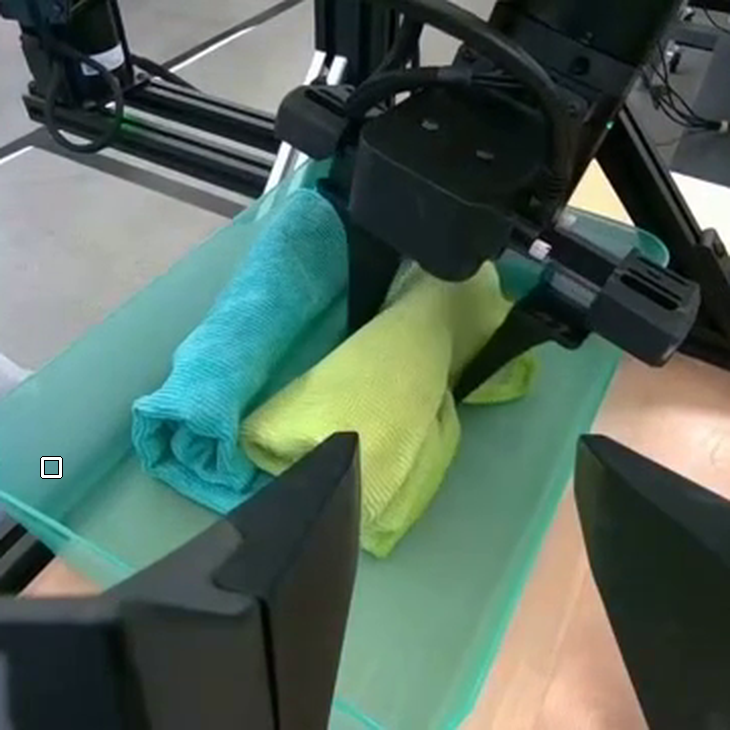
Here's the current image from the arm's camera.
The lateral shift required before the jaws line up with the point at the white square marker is 0.142 m left.
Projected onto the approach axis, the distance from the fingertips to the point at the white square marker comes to 0.124 m.
